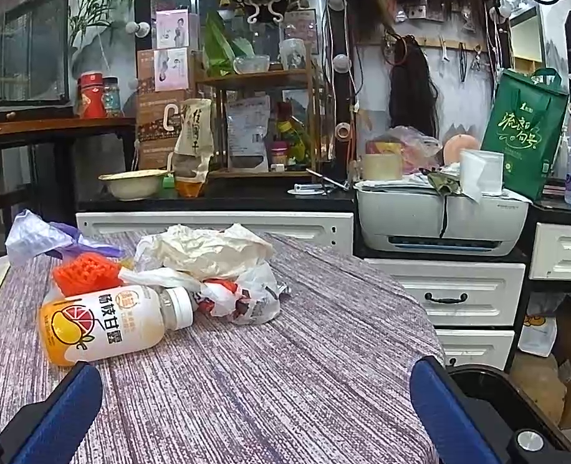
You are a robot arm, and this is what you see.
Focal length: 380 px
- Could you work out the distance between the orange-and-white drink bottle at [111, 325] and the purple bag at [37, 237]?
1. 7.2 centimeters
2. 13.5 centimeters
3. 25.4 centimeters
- 2
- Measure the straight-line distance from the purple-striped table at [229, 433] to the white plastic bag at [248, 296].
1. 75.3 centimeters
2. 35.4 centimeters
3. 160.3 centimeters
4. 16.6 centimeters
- 4
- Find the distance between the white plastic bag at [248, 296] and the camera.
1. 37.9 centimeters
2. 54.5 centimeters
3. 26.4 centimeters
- 1
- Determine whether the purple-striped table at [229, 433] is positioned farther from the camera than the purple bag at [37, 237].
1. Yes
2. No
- 2
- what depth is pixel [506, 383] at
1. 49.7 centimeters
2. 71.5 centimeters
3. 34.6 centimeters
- 1
